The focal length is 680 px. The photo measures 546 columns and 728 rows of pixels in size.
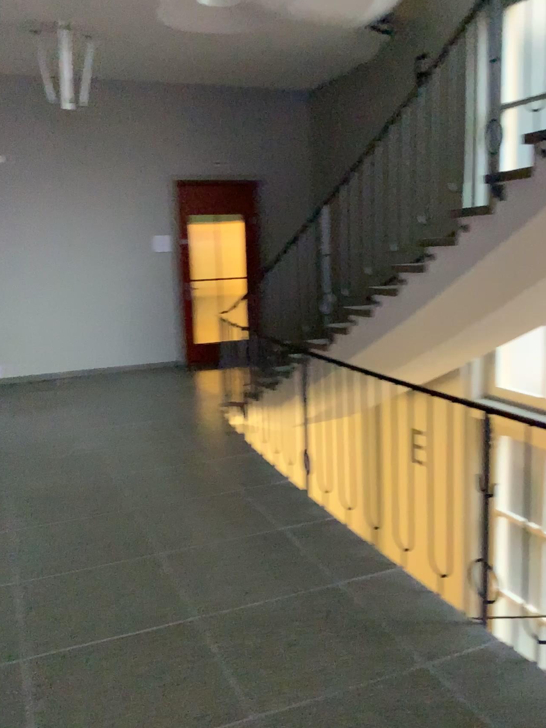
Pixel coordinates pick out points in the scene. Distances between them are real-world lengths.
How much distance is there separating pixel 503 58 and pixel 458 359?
2230 mm

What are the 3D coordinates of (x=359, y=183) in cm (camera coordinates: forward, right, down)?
(470, 60, -125)

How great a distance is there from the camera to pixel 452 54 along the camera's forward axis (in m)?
3.69

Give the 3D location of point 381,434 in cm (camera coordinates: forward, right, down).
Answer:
(329, 52, 34)

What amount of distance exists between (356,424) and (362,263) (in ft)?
5.34

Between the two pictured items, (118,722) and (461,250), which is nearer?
(118,722)

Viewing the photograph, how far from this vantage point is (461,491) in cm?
281

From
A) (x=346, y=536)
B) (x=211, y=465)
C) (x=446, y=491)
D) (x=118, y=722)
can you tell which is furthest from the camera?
(x=211, y=465)

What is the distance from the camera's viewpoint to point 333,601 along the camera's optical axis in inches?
119

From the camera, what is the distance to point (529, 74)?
3213mm

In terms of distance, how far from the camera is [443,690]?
2.40m

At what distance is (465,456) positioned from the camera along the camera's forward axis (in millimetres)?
2768

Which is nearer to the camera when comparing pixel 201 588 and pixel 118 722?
pixel 118 722

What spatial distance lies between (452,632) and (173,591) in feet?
4.03

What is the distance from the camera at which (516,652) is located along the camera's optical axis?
258 cm

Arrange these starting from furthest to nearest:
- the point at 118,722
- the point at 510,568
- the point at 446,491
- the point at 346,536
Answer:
the point at 346,536 > the point at 446,491 > the point at 510,568 > the point at 118,722

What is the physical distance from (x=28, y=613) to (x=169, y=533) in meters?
0.94

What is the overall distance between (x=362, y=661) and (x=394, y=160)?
2.99 meters

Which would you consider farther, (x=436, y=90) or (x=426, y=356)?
(x=426, y=356)

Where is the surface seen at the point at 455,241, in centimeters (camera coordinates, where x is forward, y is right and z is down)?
(388, 104, -70)

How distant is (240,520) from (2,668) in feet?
5.22

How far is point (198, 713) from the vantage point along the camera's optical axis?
7.65ft

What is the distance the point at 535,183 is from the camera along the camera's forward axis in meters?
3.29
